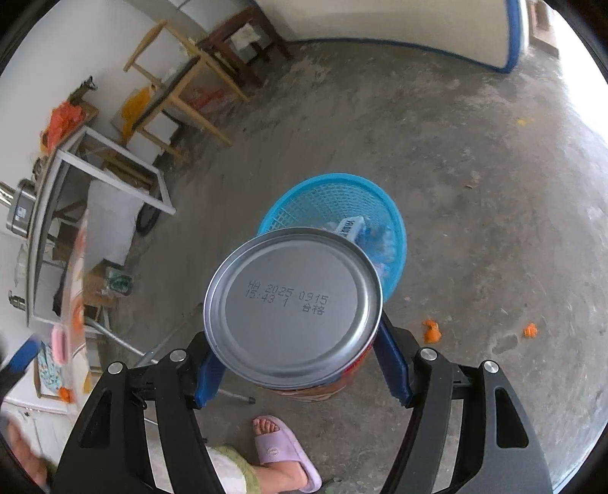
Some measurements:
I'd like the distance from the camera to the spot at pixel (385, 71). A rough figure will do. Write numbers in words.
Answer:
sixty-five centimetres
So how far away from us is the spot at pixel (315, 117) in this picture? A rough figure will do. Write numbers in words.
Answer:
seventy-four centimetres
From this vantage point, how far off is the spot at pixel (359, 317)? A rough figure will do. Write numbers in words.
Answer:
seven centimetres
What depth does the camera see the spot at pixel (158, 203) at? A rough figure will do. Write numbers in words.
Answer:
one hundred one centimetres
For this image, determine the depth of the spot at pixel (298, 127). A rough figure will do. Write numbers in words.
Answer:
seventy-seven centimetres
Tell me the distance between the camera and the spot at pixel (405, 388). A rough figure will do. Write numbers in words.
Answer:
six centimetres
